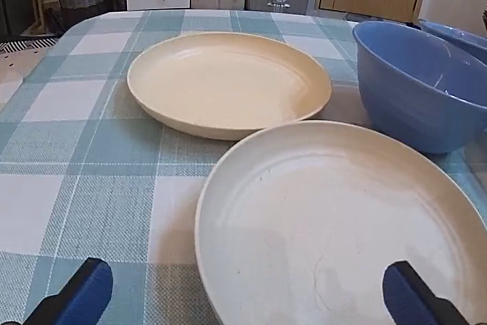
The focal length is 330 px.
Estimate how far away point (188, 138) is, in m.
0.313
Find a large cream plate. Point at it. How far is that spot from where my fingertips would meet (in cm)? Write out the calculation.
Where the fingertips would meet: pixel (247, 251), depth ≈ 13.1 cm
Large cream plate: pixel (206, 85), depth ≈ 39.4 cm
Ahead = object depth - fingertip depth = 39.4 - 13.1 = 26.3 cm
Right of the fingertips ≈ -5.1 cm
Down from the fingertips ≈ -13.4 cm
Straight-line distance = sqrt(ahead^2 + right^2 + down^2) = sqrt(26.3^2 + (-5.1)^2 + (-13.4)^2) = 30.0 cm
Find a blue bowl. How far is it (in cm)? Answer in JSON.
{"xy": [426, 92], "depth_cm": 24.8}
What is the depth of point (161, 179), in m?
0.271
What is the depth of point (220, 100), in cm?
37.0
